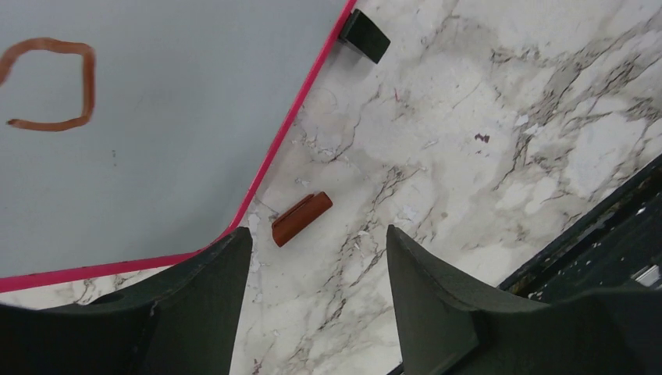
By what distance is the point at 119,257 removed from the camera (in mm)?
134

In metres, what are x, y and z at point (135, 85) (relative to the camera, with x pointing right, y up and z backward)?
(-0.060, 0.032, -0.100)

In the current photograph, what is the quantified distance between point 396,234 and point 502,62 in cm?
13.2

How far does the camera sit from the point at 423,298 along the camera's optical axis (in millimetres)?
88

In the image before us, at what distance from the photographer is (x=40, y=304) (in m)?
0.21

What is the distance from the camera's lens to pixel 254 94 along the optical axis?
13.9 centimetres

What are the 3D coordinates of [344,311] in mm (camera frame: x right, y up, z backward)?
(7, -83, -233)

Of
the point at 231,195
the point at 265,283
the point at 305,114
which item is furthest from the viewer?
the point at 265,283

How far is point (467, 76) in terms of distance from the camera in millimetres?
194

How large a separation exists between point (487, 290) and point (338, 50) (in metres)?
0.15

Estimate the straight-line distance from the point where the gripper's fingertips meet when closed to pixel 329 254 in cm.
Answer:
7.4

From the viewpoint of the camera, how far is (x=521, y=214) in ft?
0.73

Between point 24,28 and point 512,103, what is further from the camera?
point 512,103

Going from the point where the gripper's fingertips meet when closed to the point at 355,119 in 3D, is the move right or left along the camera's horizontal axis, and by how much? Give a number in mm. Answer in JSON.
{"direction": "right", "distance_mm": 20}

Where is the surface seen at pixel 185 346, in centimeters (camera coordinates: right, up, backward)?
(-3.5, -3.7, -8.0)

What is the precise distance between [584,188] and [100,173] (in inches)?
10.43

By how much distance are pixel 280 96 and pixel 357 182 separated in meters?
0.08

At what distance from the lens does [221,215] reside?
6.58 inches

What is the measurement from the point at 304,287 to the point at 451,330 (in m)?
0.17

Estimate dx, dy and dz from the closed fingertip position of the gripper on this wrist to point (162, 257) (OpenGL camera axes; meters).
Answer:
(-0.070, -0.011, -0.002)

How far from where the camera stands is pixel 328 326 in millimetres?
236

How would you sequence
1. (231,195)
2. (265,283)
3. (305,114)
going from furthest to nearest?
(265,283), (305,114), (231,195)

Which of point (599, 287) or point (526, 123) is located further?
point (599, 287)

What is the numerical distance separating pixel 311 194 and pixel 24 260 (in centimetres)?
13.2

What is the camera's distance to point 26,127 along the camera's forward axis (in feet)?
0.28

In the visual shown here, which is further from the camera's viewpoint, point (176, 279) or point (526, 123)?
point (526, 123)

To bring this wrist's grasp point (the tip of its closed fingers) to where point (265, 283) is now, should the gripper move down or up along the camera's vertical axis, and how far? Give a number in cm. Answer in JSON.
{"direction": "down", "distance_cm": 4.2}
